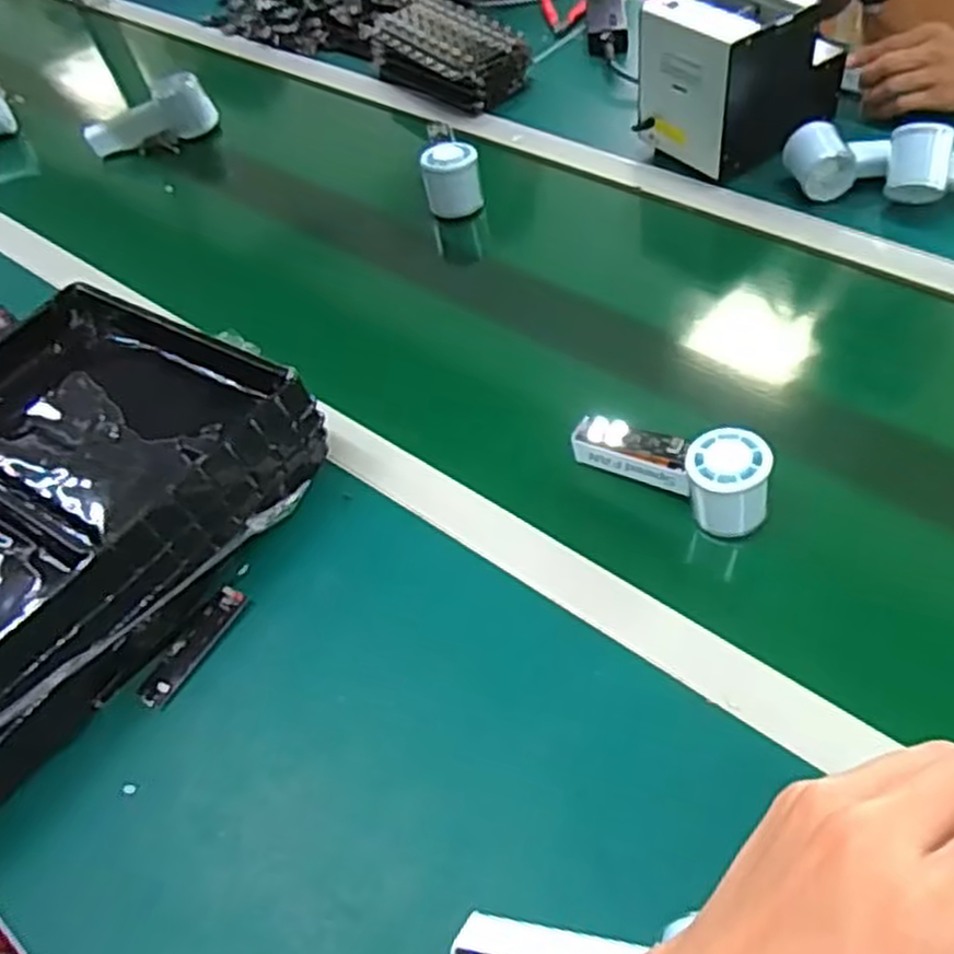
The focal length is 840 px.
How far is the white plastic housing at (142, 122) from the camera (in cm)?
104.2
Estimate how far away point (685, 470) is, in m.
0.59
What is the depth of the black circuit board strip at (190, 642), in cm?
58.6
